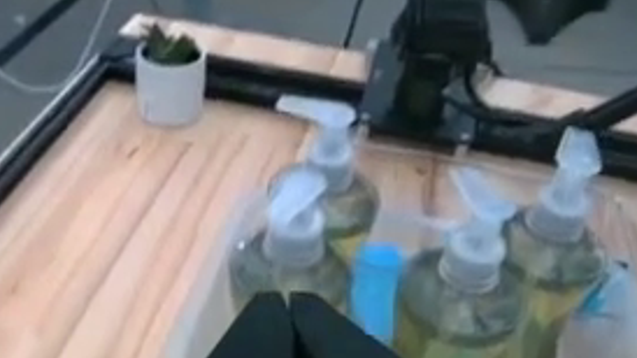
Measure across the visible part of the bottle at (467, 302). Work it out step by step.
Real span ≈ 6.0 cm
Opposite edges: (396, 302), (524, 302)
Span in pixels = 524 - 396 = 128 px
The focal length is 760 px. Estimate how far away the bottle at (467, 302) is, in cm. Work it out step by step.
Distance = focal length × real span / span in pixels = 760 × 6.0 / 128 = 35.6 cm
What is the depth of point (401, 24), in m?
0.811
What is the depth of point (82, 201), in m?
0.721
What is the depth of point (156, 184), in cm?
74.8
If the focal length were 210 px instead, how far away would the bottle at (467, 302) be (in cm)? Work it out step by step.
Distance = focal length × real span / span in pixels = 210 × 6.0 / 128 = 9.8 cm
